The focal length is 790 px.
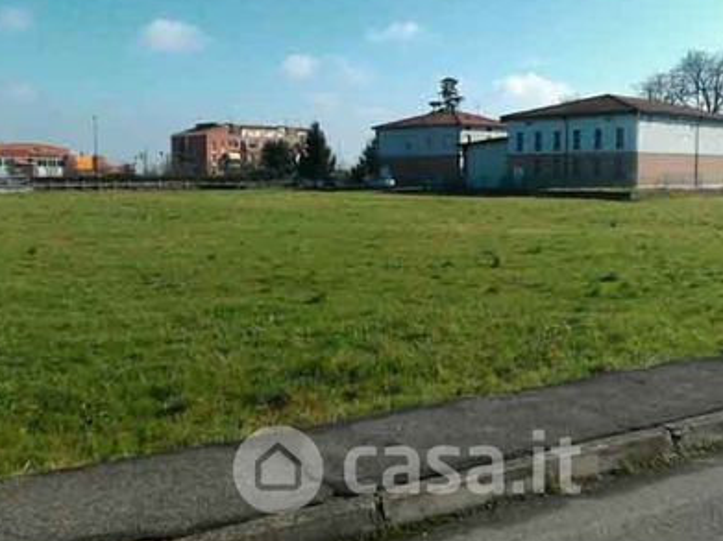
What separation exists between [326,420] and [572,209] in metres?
34.3

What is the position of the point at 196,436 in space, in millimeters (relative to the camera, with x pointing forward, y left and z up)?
(5443, 1099, -1114)

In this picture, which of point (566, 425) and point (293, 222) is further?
point (293, 222)

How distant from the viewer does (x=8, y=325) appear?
924 centimetres

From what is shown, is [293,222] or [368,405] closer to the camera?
[368,405]

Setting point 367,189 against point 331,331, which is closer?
point 331,331

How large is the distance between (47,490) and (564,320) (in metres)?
6.40

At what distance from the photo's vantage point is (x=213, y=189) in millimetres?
73739

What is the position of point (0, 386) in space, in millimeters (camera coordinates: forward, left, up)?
(6653, 2916, -940)

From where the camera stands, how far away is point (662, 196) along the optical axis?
51650mm

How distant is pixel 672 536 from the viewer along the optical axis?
13.7 feet

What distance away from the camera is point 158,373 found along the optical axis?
23.0ft

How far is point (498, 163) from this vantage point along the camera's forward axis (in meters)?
77.4

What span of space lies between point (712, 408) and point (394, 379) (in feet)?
8.36

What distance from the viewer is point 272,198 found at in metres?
50.8

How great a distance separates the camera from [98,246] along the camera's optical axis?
18.7 m

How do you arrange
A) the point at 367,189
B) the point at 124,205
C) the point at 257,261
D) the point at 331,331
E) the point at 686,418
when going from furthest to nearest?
the point at 367,189 > the point at 124,205 > the point at 257,261 > the point at 331,331 > the point at 686,418

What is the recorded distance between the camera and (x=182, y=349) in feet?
26.0

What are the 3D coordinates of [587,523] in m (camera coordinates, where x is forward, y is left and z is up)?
(4.37, -1.25, -1.40)

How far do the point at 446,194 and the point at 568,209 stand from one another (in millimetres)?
23503

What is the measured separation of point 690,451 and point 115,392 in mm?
4397

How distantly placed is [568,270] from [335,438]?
9.78 m

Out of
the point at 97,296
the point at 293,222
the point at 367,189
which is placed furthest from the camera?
the point at 367,189
